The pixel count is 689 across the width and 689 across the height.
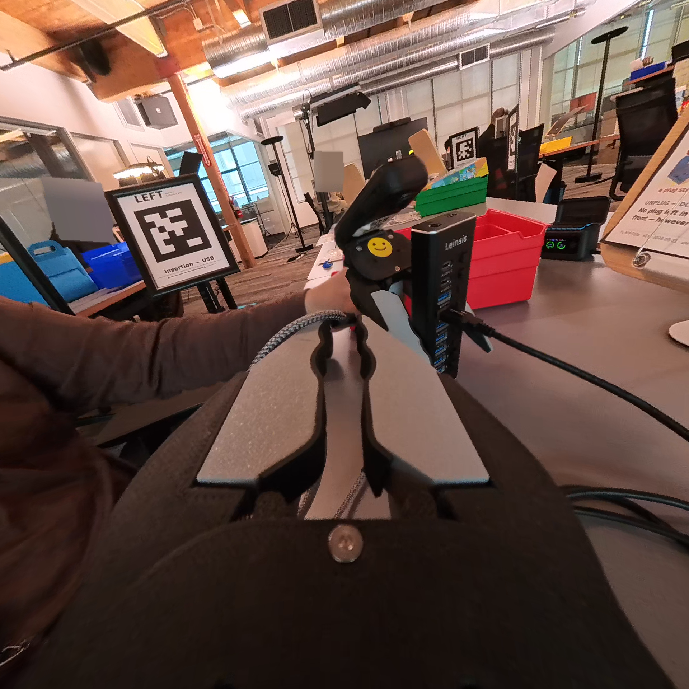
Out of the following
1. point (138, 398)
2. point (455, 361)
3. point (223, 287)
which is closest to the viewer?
point (455, 361)

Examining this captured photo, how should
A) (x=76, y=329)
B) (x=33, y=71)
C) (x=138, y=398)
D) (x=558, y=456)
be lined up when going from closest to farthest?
(x=558, y=456) < (x=76, y=329) < (x=138, y=398) < (x=33, y=71)

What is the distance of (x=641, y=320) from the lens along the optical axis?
320 mm

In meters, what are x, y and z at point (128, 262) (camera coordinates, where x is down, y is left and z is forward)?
(-0.478, 1.259, 1.686)

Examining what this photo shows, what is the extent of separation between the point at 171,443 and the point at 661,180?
0.41m

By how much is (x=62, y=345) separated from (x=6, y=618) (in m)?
0.24

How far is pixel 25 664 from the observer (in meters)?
0.21

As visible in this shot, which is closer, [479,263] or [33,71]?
[479,263]

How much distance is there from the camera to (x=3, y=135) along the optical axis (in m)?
3.29

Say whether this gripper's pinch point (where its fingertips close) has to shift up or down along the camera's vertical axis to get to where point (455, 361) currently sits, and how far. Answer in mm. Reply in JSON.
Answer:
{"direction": "down", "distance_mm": 31}

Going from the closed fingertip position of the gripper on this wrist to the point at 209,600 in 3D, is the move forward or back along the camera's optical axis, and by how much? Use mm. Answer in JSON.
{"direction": "back", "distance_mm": 110}

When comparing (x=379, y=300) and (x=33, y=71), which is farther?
(x=33, y=71)

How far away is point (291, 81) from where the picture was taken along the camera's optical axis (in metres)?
4.96

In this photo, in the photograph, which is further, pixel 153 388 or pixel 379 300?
pixel 153 388

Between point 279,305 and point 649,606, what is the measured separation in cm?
34.2

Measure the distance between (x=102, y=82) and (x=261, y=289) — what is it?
144.17 inches

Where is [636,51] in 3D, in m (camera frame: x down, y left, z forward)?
(-4.794, -4.782, 4.735)

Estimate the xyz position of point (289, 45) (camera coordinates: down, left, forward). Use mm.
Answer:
(-3730, 692, 3610)

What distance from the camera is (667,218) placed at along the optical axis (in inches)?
9.62

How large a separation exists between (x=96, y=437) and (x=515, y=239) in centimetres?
72.3

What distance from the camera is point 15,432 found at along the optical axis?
0.28 metres

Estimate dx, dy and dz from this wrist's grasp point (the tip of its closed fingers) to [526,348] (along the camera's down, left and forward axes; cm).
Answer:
(1.7, -13.9, 6.7)

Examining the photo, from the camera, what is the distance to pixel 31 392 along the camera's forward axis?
1.017 ft

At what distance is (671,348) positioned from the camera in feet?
0.90

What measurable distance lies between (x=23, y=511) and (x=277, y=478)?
1.148 ft

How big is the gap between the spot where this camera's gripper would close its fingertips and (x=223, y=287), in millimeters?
3376

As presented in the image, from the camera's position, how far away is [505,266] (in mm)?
384
